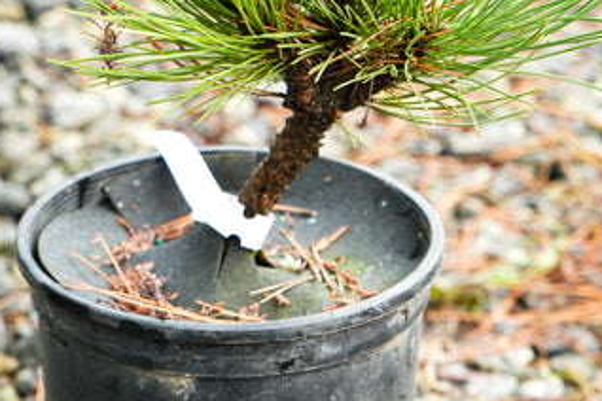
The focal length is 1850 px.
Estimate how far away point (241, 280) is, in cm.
73.7
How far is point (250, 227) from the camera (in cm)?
74.0
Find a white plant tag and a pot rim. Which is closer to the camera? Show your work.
White plant tag: at (209, 191), depth ≈ 74.9 cm
Pot rim: at (209, 324), depth ≈ 67.3 cm
Depths: 67.3 < 74.9
Closer: pot rim
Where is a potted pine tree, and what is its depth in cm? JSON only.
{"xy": [322, 17], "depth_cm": 68.8}
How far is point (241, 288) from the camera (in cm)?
73.5
